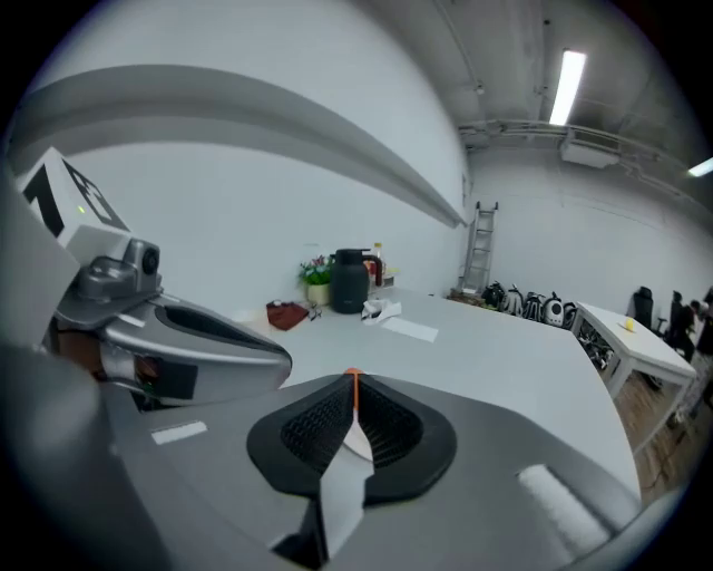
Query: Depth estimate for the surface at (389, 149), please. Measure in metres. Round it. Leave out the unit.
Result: 0.68
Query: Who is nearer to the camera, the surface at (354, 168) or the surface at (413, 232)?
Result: surface at (354, 168)
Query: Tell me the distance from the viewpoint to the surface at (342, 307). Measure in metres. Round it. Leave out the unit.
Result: 0.55
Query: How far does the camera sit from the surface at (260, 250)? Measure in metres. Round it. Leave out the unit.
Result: 0.52
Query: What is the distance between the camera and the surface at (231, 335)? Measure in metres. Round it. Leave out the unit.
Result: 0.11
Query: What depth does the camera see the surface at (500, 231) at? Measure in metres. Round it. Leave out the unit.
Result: 2.40
